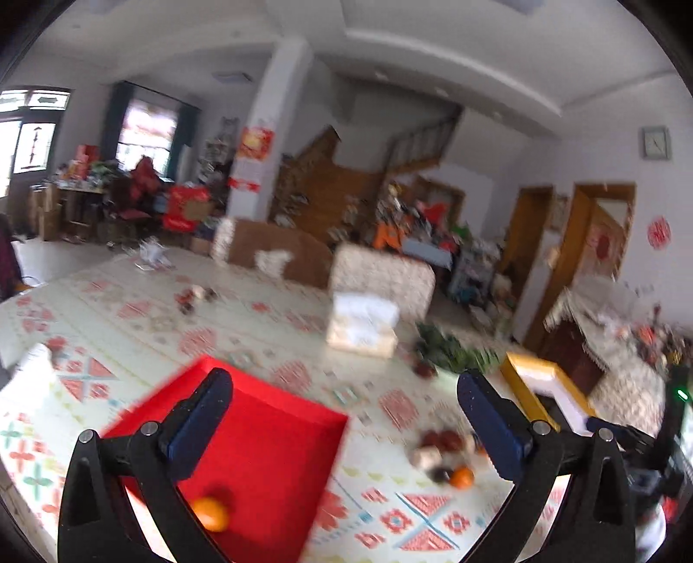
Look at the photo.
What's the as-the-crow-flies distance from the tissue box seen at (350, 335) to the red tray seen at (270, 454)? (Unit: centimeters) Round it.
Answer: ~30 cm
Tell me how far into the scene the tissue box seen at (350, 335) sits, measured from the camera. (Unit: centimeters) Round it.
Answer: ~53 cm
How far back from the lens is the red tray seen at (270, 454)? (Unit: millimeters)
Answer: ~267 mm
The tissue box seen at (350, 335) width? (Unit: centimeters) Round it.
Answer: ~6 cm
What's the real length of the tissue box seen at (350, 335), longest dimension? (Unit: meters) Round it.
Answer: ~0.15 m
